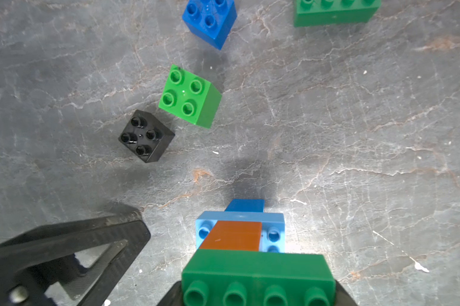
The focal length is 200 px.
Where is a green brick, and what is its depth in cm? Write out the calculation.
Position in the image: (259, 298)
Endpoints: (184, 298), (332, 305)
Apparent size = √((332 − 184)² + (305 − 298)²) = 148 px
True size ≈ 5.9 cm
Distance = focal length × true size ÷ apparent size = 200 × 5.9 ÷ 148 = 8.0 cm
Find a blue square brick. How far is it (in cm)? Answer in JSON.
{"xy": [209, 16], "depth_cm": 15.8}
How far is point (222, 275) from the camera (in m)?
0.082
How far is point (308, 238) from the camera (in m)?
0.199
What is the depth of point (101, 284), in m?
0.124
